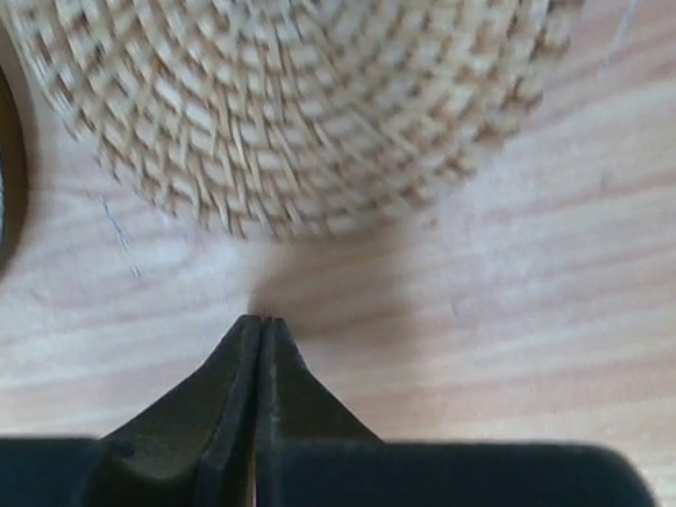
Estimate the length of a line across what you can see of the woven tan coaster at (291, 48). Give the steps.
Actual span: about 10.4 cm
Edge pixels: (22, 49), (565, 49)
Apparent span = 565 - 22 = 543 px
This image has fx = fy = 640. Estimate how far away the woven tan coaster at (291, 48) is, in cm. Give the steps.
Depth = focal length * actual span / apparent span = 640 * 10.4 / 543 = 12.3 cm
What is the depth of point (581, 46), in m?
0.117
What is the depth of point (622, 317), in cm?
13.9
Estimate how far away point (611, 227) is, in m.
0.131
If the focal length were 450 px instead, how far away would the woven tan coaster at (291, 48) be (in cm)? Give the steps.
Depth = focal length * actual span / apparent span = 450 * 10.4 / 543 = 8.6 cm
